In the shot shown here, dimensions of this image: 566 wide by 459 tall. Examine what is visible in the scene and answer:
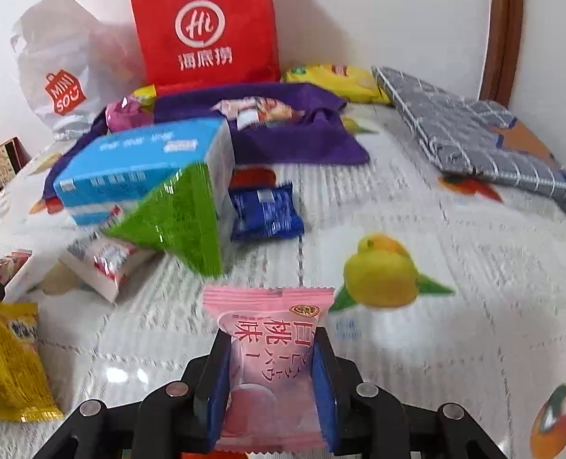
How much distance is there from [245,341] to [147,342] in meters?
0.08

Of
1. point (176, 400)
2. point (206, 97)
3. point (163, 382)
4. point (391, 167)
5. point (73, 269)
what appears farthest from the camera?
point (206, 97)

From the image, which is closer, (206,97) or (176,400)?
(176,400)

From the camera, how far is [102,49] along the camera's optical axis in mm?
369

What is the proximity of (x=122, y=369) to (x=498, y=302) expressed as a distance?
0.803 feet

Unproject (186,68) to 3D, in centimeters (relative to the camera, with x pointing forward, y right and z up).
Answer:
(41.8, -15.9, 27.9)

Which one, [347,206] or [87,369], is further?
[347,206]

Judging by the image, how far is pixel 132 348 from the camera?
141mm

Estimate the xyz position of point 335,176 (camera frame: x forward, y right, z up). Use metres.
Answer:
(0.269, 0.049, 0.051)

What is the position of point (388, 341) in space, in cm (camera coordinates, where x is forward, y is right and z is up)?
(14.3, 5.9, -6.0)

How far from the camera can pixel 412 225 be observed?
0.21 meters

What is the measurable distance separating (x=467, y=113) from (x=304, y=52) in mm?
324

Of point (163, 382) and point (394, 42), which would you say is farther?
point (394, 42)

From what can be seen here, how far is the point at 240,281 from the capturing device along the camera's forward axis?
0.18 m

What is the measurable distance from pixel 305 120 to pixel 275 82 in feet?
0.54

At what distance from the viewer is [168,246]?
0.17 m

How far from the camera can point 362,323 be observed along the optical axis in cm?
15.2

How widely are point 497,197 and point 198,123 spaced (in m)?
0.31

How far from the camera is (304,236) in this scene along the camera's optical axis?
0.684ft

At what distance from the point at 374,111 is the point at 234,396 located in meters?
0.43

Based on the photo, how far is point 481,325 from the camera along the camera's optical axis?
0.471 ft

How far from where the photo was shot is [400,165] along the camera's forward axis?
0.924 ft

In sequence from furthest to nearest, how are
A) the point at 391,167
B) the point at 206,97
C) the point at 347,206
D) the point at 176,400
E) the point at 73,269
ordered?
1. the point at 206,97
2. the point at 391,167
3. the point at 347,206
4. the point at 73,269
5. the point at 176,400
